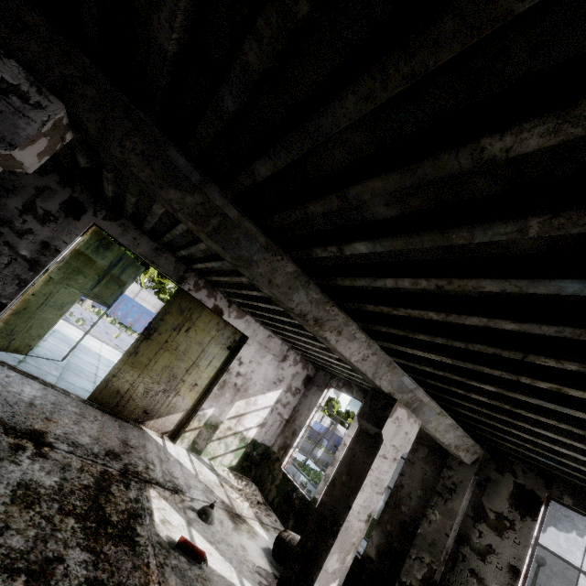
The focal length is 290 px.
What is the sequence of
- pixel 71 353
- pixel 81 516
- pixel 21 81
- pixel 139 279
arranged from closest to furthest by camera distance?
pixel 21 81, pixel 81 516, pixel 71 353, pixel 139 279

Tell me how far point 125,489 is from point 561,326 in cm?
704

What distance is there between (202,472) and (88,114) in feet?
29.2

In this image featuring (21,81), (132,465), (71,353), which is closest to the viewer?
(21,81)

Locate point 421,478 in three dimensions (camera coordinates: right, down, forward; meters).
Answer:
(2.97, 4.28, 6.77)

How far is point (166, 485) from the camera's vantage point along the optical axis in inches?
257

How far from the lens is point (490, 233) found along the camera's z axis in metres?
1.76

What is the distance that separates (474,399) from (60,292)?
9.93 m

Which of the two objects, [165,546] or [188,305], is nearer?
[165,546]

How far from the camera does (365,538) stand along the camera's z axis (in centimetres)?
1234

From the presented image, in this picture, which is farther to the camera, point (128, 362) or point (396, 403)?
point (128, 362)

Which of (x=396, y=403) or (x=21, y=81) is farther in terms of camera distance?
(x=396, y=403)

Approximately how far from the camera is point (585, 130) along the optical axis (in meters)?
1.12

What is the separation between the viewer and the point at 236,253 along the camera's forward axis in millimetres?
3229

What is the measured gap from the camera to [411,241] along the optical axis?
2.21 m

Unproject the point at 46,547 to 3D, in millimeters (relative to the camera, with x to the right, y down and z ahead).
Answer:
(-3020, 3110, 3586)

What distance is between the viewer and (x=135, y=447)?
7230mm

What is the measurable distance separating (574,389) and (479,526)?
4.78 m

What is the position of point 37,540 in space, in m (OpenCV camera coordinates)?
(-3.13, 3.04, 3.60)

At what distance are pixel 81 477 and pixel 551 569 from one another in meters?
16.3

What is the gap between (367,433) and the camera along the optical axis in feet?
15.5

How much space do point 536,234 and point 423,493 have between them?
709 cm

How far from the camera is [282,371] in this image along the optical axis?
10.7 meters
